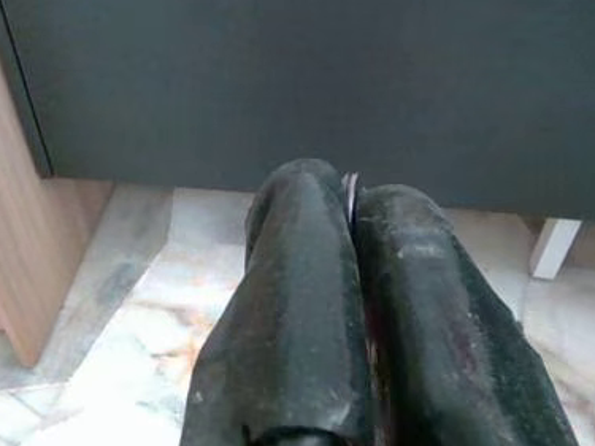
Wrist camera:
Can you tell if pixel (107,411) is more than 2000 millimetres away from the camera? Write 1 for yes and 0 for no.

0

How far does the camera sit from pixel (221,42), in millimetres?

708 millimetres

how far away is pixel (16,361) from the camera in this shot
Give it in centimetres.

92.4 centimetres

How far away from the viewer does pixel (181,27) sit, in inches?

27.5 inches

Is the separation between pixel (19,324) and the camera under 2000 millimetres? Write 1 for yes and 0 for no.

1

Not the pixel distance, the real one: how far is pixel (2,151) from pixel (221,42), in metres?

0.301 metres

